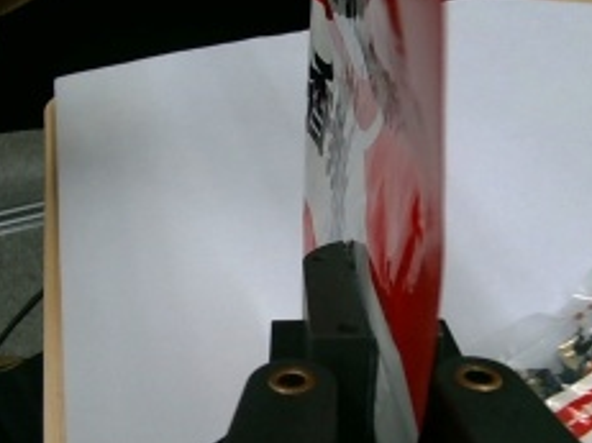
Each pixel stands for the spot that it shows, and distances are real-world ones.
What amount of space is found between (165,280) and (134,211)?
65mm

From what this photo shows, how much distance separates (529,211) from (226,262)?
187 mm

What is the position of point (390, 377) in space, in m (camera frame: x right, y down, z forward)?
(0.013, 0.021, 0.074)

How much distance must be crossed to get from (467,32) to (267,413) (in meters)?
0.498

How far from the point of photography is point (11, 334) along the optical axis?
1113 mm

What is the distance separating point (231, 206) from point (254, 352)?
0.360 feet

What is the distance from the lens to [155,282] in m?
0.318

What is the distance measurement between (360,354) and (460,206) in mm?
285

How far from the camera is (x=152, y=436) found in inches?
10.01

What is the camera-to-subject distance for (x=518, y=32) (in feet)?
1.619

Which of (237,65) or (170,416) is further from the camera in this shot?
(237,65)

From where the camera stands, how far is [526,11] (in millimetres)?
520

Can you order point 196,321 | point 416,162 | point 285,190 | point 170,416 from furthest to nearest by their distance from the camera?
point 285,190 > point 196,321 > point 170,416 > point 416,162

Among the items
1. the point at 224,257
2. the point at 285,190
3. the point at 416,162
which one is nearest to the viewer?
the point at 416,162

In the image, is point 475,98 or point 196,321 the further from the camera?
point 475,98

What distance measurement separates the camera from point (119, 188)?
0.378 metres

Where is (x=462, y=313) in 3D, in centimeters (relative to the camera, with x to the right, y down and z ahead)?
(8.8, 4.9, 29.0)

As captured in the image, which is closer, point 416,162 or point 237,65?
point 416,162

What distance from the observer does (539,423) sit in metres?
0.062

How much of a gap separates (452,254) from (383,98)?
0.263 meters

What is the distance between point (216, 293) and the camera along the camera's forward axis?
310 mm

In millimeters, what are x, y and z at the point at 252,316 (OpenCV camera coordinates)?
(-23, 51, 297)

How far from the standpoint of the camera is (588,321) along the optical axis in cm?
27.1
